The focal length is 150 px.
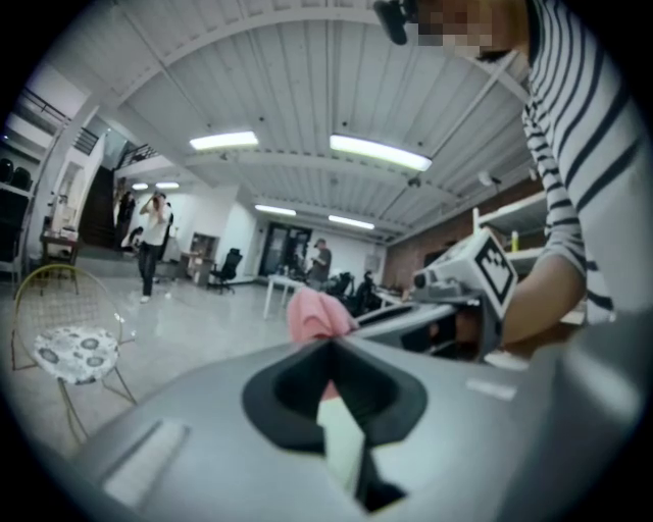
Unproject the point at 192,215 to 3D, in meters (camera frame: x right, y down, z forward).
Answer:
(-3.639, -1.248, 3.276)

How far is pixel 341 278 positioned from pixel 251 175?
328.3 cm

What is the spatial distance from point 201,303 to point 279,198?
10.712ft

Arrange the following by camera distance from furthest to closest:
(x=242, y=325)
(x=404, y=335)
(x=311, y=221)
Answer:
1. (x=311, y=221)
2. (x=242, y=325)
3. (x=404, y=335)

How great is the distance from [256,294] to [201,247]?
6.180 feet

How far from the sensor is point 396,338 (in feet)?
0.339

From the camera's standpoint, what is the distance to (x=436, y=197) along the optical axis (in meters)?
2.225

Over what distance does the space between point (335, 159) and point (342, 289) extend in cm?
267.4

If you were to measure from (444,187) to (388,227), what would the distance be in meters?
1.974

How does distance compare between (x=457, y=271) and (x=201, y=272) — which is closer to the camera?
(x=457, y=271)

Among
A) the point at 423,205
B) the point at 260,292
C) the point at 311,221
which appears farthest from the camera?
the point at 311,221

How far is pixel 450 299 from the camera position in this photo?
4.29 inches

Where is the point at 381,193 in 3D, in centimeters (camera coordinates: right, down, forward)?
(111.0, -142.7, 294.7)

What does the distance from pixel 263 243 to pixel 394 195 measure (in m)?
4.062

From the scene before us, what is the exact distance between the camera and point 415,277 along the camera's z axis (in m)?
0.175

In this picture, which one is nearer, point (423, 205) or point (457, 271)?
point (457, 271)

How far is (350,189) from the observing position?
305.8cm

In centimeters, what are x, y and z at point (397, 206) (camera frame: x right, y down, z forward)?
(158.7, -126.1, 321.6)

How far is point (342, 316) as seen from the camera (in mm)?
116

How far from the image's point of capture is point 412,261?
3444mm

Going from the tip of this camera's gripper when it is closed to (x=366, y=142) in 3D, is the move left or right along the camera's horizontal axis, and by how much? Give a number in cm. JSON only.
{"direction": "right", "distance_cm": 42.1}

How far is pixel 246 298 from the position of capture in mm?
3213

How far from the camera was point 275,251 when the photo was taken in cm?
481.8

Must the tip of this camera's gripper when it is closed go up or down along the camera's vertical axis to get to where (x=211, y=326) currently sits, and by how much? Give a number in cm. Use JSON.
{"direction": "down", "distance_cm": 75.6}

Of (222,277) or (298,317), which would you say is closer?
(298,317)

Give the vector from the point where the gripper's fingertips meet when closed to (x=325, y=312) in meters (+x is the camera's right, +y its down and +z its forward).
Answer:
(-0.009, -0.015, 0.003)

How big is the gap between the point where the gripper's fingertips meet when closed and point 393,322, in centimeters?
4.4
